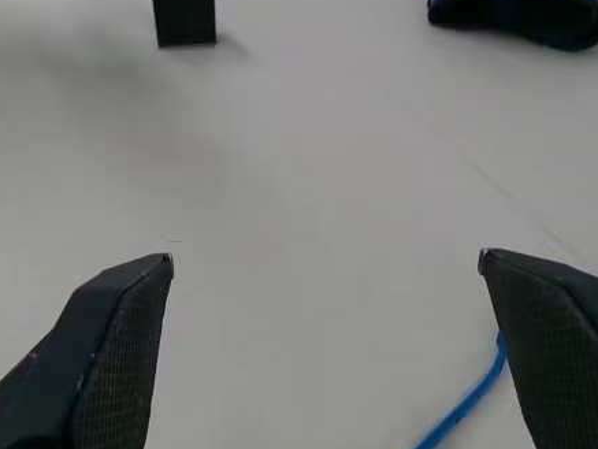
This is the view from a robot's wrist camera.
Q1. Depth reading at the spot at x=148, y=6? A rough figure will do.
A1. 41 centimetres

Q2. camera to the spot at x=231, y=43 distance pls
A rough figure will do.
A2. 39 centimetres

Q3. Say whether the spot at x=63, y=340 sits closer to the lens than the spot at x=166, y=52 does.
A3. yep

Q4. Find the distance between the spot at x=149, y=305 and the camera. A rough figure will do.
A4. 9 centimetres

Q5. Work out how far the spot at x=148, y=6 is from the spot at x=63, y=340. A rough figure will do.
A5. 40 centimetres

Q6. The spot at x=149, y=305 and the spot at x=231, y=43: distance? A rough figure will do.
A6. 34 centimetres

